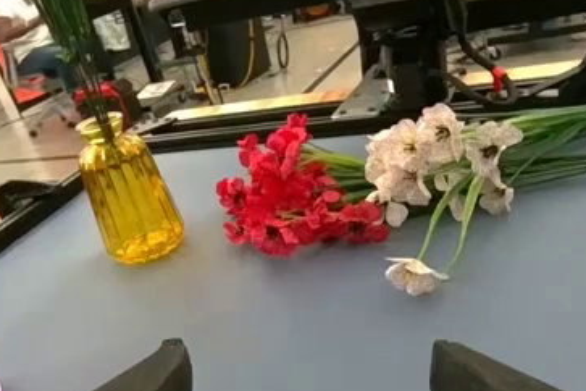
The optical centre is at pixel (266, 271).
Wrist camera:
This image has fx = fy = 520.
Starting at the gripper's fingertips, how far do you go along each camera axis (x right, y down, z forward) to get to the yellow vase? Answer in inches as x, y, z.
(-4.5, -3.0, 11.3)

